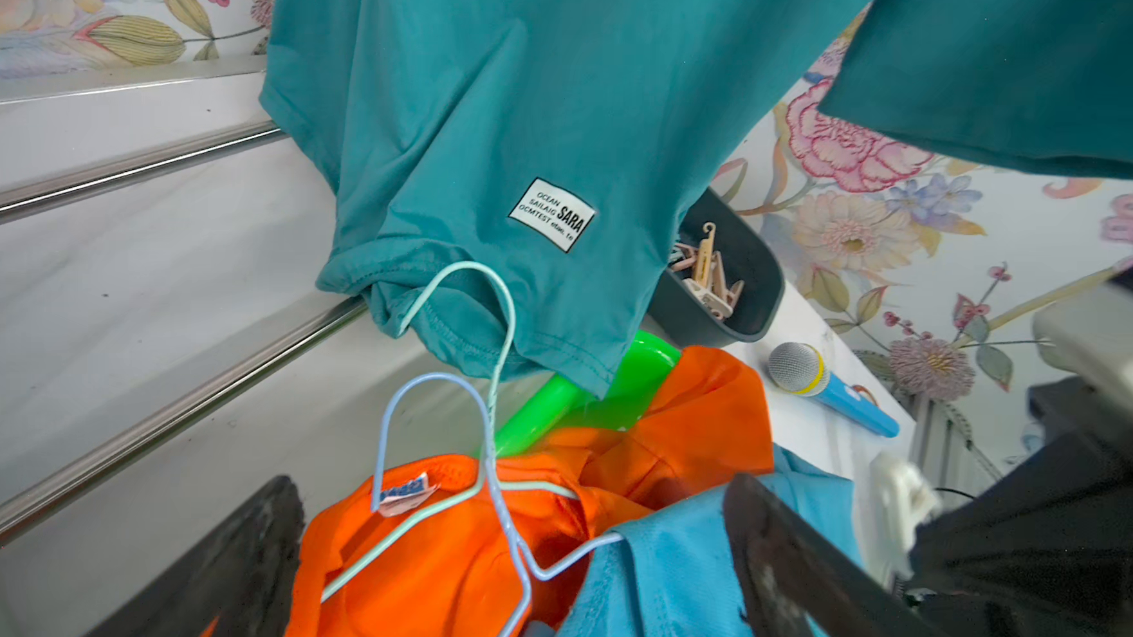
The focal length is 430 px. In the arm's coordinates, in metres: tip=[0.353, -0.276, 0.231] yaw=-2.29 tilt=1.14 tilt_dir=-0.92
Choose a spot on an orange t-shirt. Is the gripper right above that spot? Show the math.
Orange t-shirt: pixel (437, 594)
Spot straight below the gripper: (411, 545)
Error right in the picture ≈ 0.015 m
Error up in the picture ≈ -0.016 m
Picture right, in the arm's axes = (cos(yaw), sin(yaw)) = (cos(-2.29), sin(-2.29)) = (-0.659, -0.752)
Picture up, in the arm's axes = (-sin(yaw), cos(yaw)) = (0.752, -0.659)
Move = error right × picture right + error up × picture up = 0.015 × (-0.659, -0.752) + (-0.016) × (0.752, -0.659) = (-0.022, -0.001) m
Goal = tip + move = (0.353, -0.276) + (-0.022, -0.001) = (0.331, -0.277) m
Distance to move = √((-0.022)² + (-0.001)²) = 0.022 m
Lined up (within 0.02 m)? 0.022 ≥ 0.02, so no
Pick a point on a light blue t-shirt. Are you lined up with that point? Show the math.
Light blue t-shirt: pixel (531, 49)
Spot straight below the gripper: (411, 545)
Error right in the picture ≈ 0.023 m
Error up in the picture ≈ 0.230 m
Picture right, in the arm's axes = (cos(yaw), sin(yaw)) = (cos(-2.29), sin(-2.29)) = (-0.659, -0.752)
Picture up, in the arm's axes = (-sin(yaw), cos(yaw)) = (0.752, -0.659)
Move = error right × picture right + error up × picture up = 0.023 × (-0.659, -0.752) + 0.230 × (0.752, -0.659) = (0.158, -0.169) m
Goal = tip + move = (0.353, -0.276) + (0.158, -0.169) = (0.511, -0.445) m
Distance to move = √(0.158² + (-0.169)²) = 0.231 m
Lined up (within 0.02 m)? 0.231 ≥ 0.02, so no
